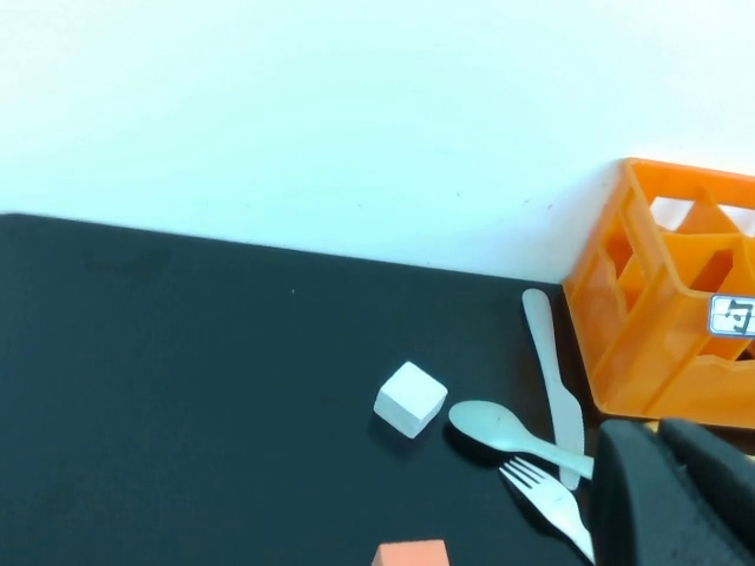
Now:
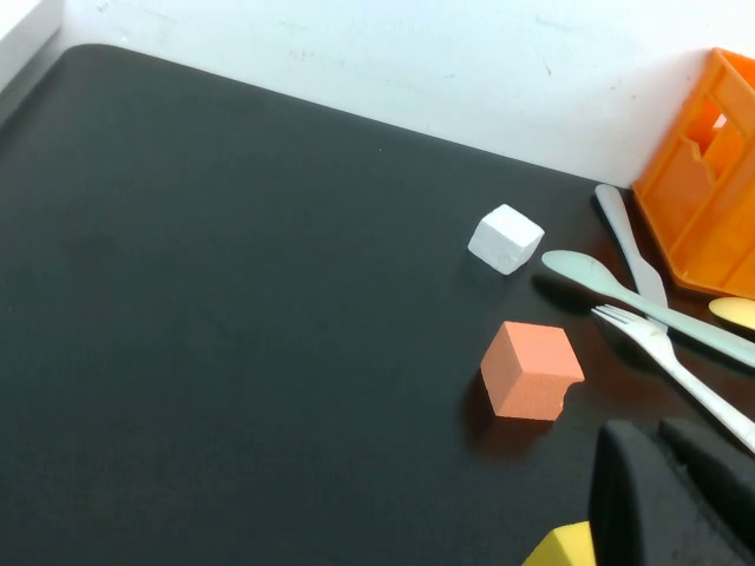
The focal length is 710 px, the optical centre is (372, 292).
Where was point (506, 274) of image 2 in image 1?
[411, 437]
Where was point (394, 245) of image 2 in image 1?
[294, 424]
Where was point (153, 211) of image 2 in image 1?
[42, 435]
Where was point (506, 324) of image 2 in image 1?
[382, 548]
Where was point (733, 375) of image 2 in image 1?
hidden
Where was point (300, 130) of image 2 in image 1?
[209, 282]
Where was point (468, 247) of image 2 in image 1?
[374, 408]
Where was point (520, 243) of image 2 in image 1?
[419, 414]
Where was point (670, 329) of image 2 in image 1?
[583, 480]
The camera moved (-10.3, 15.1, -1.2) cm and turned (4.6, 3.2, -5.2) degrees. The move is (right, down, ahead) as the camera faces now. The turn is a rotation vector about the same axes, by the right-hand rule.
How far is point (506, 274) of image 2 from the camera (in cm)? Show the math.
In image 1: (411, 437)
Lens distortion: small
With the camera's turn undone = (411, 437) rotated by (-4.6, -3.2, 5.2) degrees = (356, 498)
Parallax in y = 498 − 274 = 224 px
Pixels from centre = 498 − 292 = 206 px
Depth = (focal length × move down − pixels from centre × move ahead) ÷ parallax = (710 × 15.1 − 206 × (-1.2)) ÷ 224 = (10721 − (-247.2)) ÷ 224 = 10968.2 ÷ 224 = 49.0 cm
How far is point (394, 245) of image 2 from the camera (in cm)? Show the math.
In image 1: (294, 424)
Lens distortion: small
With the camera's turn undone = (294, 424) rotated by (-4.6, -3.2, 5.2) degrees = (237, 476)
Parallax in y = 476 − 245 = 231 px
Pixels from centre = 476 − 292 = 184 px
Depth = (focal length × move down − pixels from centre × move ahead) ÷ parallax = (710 × 15.1 − 184 × (-1.2)) ÷ 231 = (10721 − (-220.8)) ÷ 231 = 10941.8 ÷ 231 = 47.4 cm
